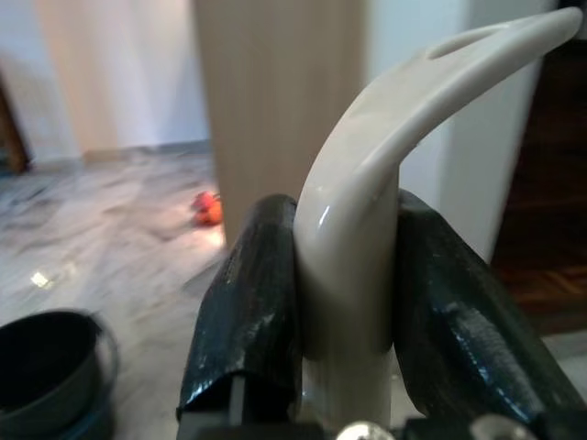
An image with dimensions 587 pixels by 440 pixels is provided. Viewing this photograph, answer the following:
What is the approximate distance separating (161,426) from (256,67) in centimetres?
89.3

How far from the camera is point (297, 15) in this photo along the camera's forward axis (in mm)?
891

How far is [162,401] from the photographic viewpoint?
925 millimetres

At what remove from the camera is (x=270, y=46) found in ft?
2.992

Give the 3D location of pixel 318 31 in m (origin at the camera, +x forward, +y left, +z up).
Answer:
(0.911, -0.063, 0.454)

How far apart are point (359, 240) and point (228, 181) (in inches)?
39.80

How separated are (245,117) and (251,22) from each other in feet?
0.738

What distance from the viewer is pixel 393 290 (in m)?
0.069

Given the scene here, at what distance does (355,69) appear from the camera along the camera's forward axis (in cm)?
96.0

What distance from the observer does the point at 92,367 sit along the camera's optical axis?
0.796 metres

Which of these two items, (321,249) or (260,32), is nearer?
(321,249)

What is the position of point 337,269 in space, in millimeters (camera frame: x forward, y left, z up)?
(64, -8, -9)

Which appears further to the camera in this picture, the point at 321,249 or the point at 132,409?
the point at 132,409

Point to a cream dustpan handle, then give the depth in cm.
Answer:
[367,203], 5.9 cm

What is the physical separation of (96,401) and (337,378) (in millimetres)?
922

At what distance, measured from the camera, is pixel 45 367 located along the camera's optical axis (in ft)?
2.904

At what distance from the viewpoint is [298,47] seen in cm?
92.0
